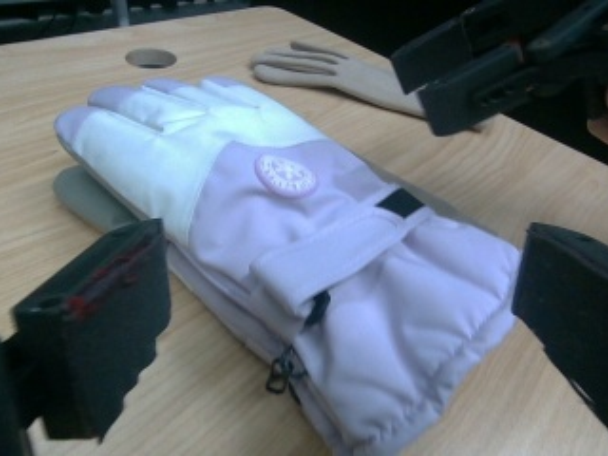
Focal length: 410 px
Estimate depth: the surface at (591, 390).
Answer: 0.073 metres
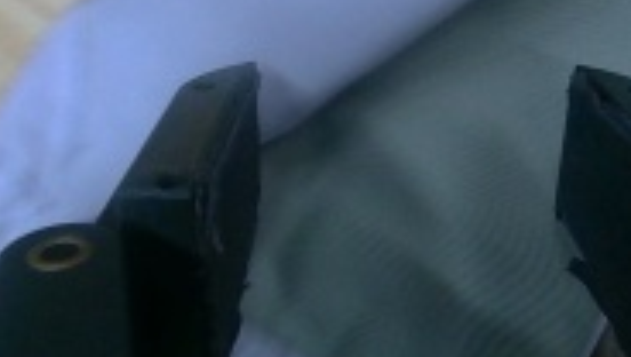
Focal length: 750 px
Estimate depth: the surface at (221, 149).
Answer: 0.076 metres
